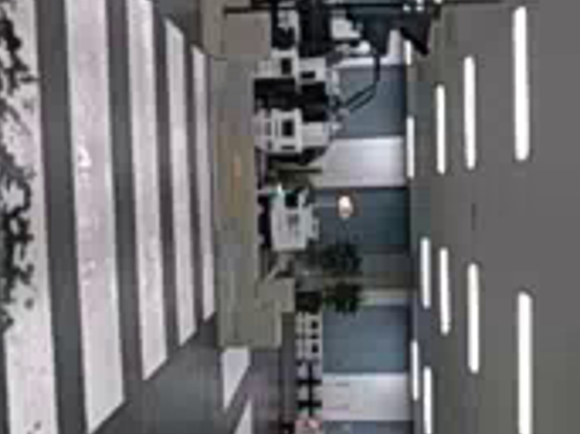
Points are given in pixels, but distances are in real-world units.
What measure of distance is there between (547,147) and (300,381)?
8968mm

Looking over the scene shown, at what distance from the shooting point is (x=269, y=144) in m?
9.136

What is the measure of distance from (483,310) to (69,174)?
6034mm

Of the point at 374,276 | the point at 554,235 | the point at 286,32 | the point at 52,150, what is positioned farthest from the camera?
the point at 374,276

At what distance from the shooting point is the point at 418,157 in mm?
13187

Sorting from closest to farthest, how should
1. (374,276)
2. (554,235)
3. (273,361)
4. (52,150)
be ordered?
(52,150)
(554,235)
(273,361)
(374,276)

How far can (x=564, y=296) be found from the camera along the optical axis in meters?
5.346

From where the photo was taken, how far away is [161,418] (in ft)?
14.512

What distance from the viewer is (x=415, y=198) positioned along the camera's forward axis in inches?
526.92

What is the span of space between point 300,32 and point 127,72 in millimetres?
6140

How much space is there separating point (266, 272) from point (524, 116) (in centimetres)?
410.1

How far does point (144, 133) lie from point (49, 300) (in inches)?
66.48

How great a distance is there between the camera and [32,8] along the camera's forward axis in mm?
2712

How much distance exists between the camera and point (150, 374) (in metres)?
4.223

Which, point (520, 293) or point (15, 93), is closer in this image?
point (15, 93)

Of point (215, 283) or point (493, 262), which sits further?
point (493, 262)

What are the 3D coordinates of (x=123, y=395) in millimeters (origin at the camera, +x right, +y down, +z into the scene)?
(-849, 908, 3662)

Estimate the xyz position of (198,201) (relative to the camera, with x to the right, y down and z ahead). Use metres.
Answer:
(-0.736, -0.120, 5.814)

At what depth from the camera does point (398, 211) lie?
13.597m

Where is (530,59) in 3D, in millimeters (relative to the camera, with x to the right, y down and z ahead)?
(1906, -1259, 6089)

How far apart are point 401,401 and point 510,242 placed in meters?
7.274

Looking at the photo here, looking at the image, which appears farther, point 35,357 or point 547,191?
point 547,191

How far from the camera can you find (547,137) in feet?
18.529
